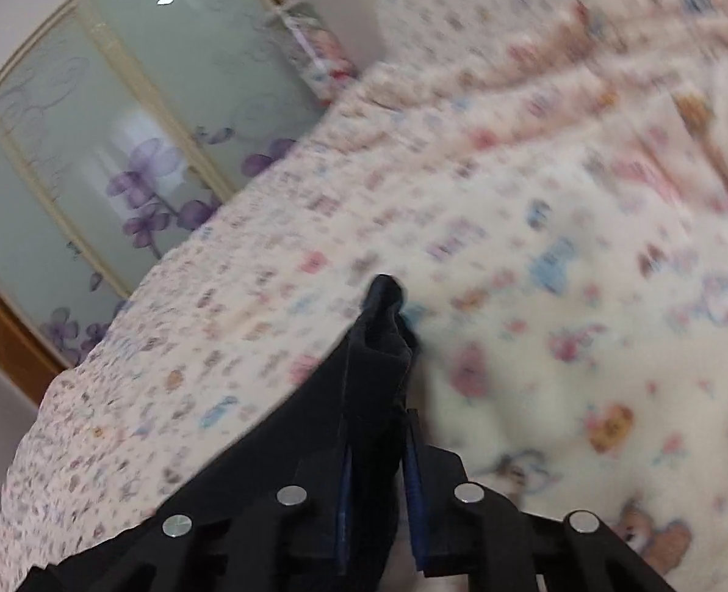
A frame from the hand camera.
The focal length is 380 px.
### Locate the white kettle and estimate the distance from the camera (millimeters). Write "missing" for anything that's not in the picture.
missing

